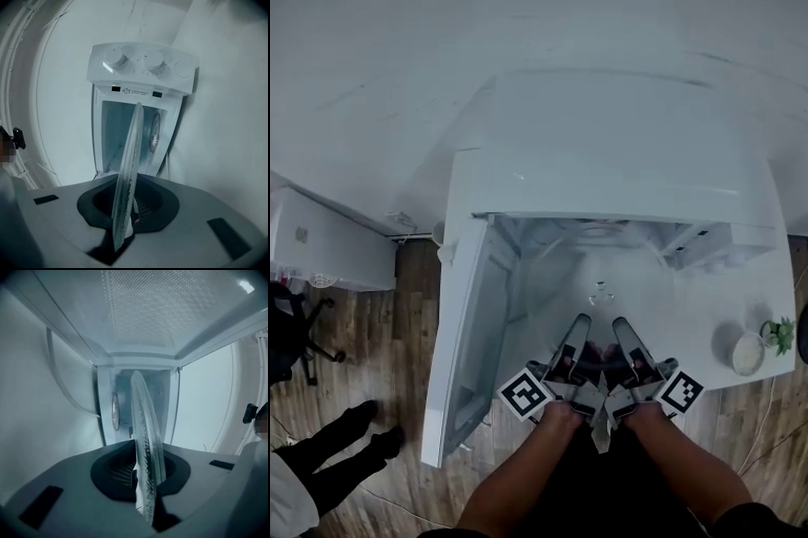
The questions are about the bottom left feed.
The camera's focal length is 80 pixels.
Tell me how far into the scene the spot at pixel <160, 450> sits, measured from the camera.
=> 75 millimetres
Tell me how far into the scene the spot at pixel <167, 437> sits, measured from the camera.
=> 247 millimetres
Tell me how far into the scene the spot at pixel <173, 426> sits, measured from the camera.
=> 239 millimetres
